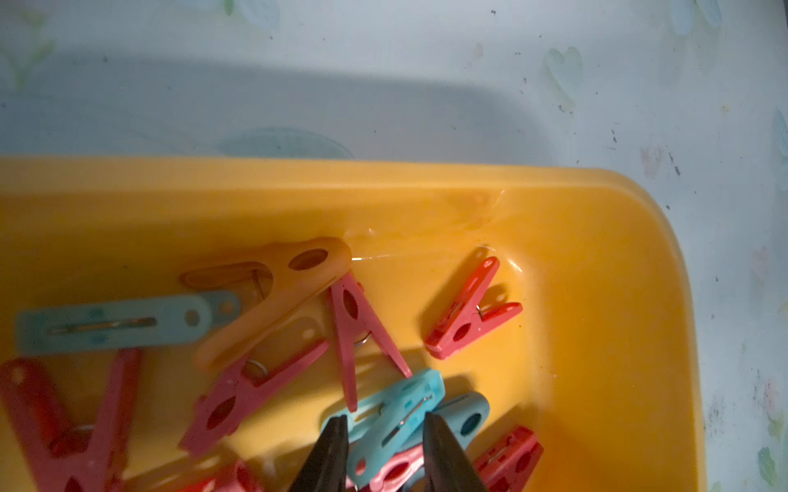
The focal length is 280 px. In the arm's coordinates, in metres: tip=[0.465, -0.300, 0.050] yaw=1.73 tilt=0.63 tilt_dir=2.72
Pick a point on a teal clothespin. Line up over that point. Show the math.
Teal clothespin: at (409, 395)
Where the gripper would land: (360, 387)
Offset right in the image ≈ 0.020 m
Offset up in the image ≈ -0.004 m
Image right, in the arm's axes = (cos(yaw), sin(yaw)) = (cos(1.73), sin(1.73)) = (-0.159, 0.987)
Image up, in the arm's axes = (-sin(yaw), cos(yaw)) = (-0.987, -0.159)
Move = offset right × image right + offset up × image up = 0.020 × (-0.159, 0.987) + (-0.004) × (-0.987, -0.159) = (0.001, 0.020) m
Target = tip + move = (0.465, -0.300) + (0.001, 0.020) = (0.466, -0.280) m
Length of the move = √(0.001² + 0.020²) = 0.02002 m
Lined up before the move (within 0.02 m)? 0.02002 ≥ 0.02, so no
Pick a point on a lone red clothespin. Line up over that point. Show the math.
Lone red clothespin: at (470, 311)
Where the gripper would land: (360, 387)
Offset right in the image ≈ 0.052 m
Offset up in the image ≈ 0.029 m
Image right, in the arm's axes = (cos(yaw), sin(yaw)) = (cos(1.73), sin(1.73)) = (-0.159, 0.987)
Image up, in the arm's axes = (-sin(yaw), cos(yaw)) = (-0.987, -0.159)
Move = offset right × image right + offset up × image up = 0.052 × (-0.159, 0.987) + 0.029 × (-0.987, -0.159) = (-0.037, 0.047) m
Target = tip + move = (0.465, -0.300) + (-0.037, 0.047) = (0.428, -0.253) m
Length of the move = √((-0.037)² + 0.047²) = 0.060 m
Lined up before the move (within 0.02 m)? 0.060 ≥ 0.02, so no
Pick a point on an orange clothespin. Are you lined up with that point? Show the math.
Orange clothespin: at (277, 299)
Where the gripper would land: (360, 387)
Offset right in the image ≈ -0.035 m
Offset up in the image ≈ 0.038 m
Image right, in the arm's axes = (cos(yaw), sin(yaw)) = (cos(1.73), sin(1.73)) = (-0.159, 0.987)
Image up, in the arm's axes = (-sin(yaw), cos(yaw)) = (-0.987, -0.159)
Move = offset right × image right + offset up × image up = -0.035 × (-0.159, 0.987) + 0.038 × (-0.987, -0.159) = (-0.032, -0.041) m
Target = tip + move = (0.465, -0.300) + (-0.032, -0.041) = (0.433, -0.341) m
Length of the move = √((-0.032)² + (-0.041)²) = 0.052 m
Lined up (within 0.02 m)? 0.052 ≥ 0.02, so no
